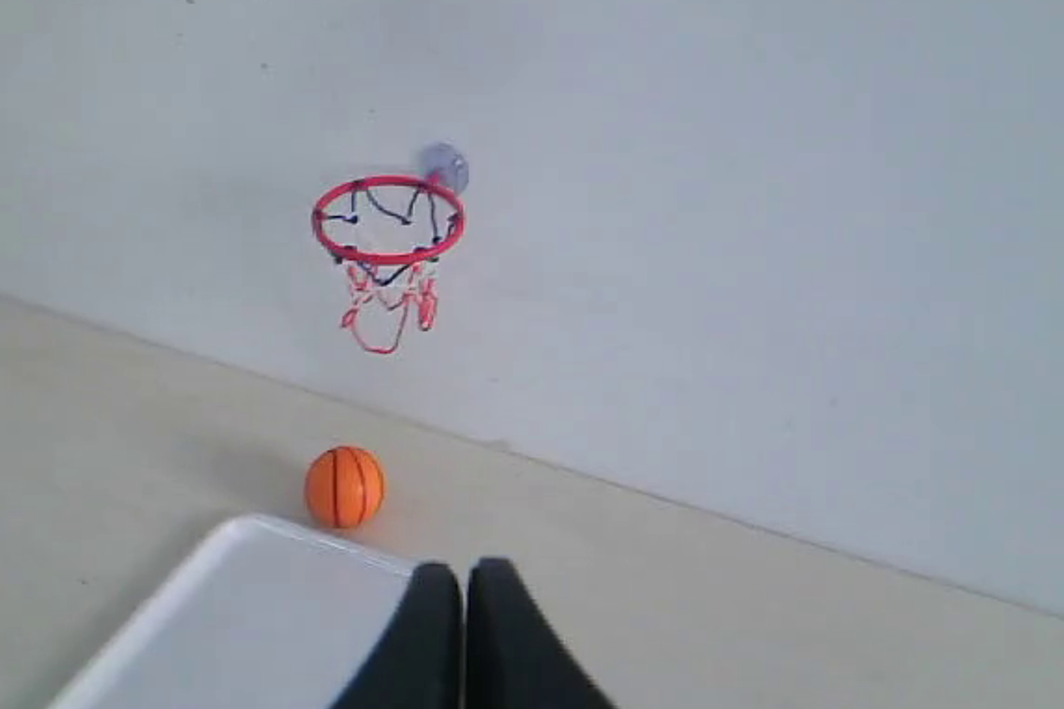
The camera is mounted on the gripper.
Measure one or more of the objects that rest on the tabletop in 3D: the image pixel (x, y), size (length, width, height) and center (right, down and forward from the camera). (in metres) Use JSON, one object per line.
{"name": "orange mini basketball", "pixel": [345, 486], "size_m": [0.054, 0.035, 0.054], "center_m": [-0.136, 0.104, 0.661]}

